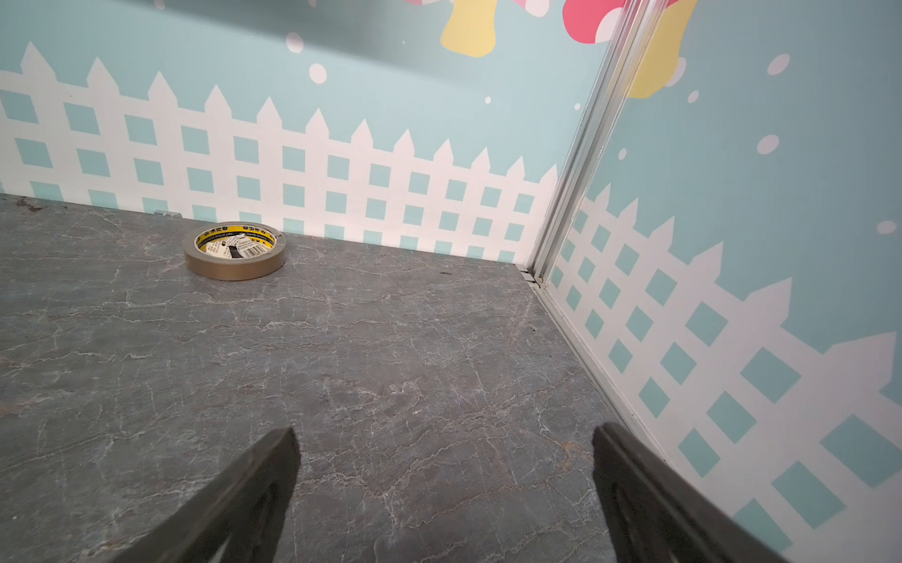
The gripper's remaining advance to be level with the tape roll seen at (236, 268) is 24.4 cm.
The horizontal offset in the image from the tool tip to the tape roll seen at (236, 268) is 22.9 cm to the left.
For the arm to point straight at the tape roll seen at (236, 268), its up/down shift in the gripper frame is 6.2 cm down.
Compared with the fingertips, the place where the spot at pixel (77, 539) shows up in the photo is lower.
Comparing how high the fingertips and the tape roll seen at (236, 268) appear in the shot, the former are lower.
